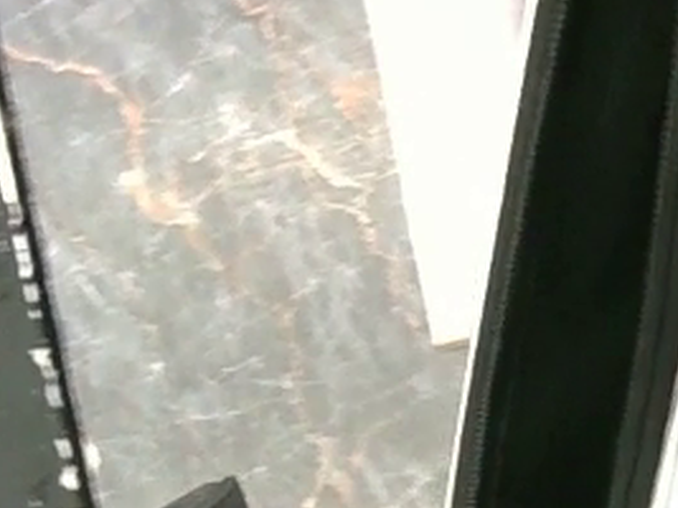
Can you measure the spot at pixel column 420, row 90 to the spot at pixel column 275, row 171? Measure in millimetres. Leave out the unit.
93
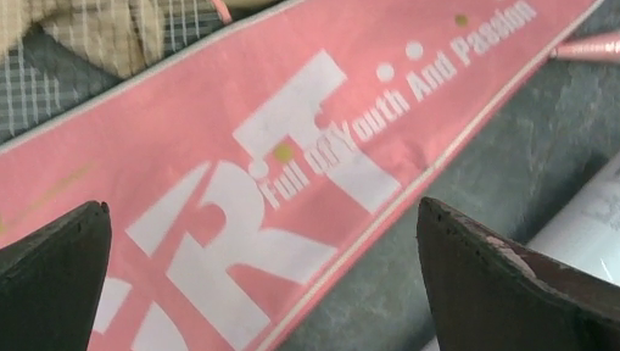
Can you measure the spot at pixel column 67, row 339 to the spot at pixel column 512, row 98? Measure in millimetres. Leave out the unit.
351
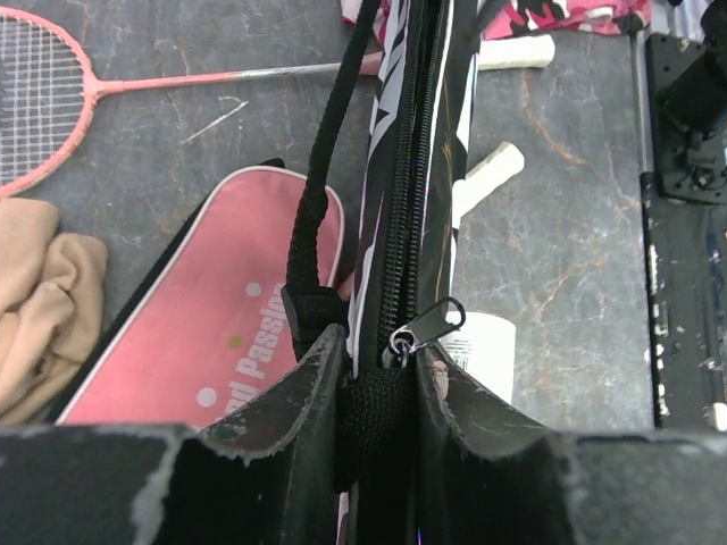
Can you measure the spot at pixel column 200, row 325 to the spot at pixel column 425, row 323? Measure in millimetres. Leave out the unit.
241
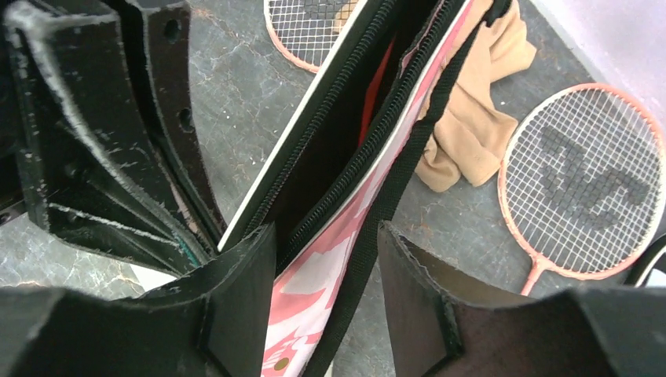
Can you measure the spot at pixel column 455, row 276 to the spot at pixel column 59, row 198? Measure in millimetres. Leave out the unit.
141
